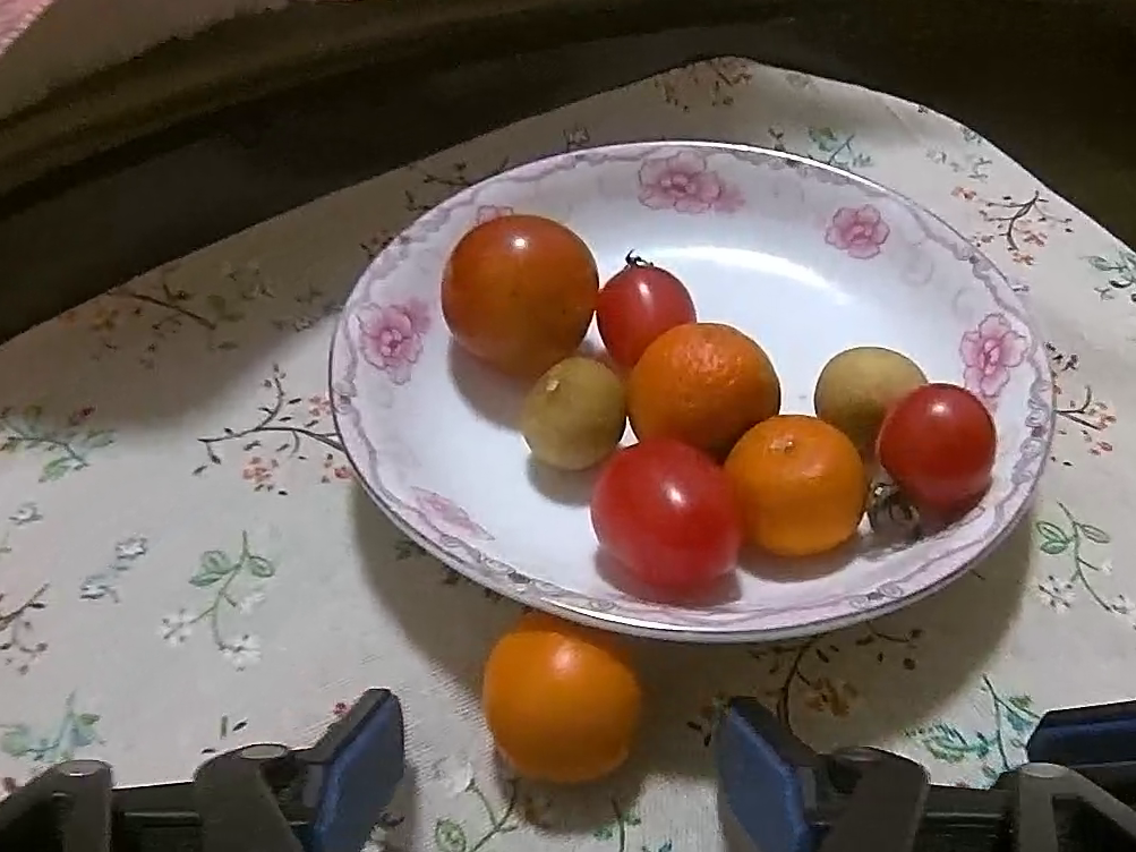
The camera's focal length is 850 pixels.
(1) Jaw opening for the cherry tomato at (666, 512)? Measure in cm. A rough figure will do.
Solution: 3 cm.
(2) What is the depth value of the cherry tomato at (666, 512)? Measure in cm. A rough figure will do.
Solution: 17 cm.
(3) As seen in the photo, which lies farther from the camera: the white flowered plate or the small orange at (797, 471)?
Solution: The white flowered plate.
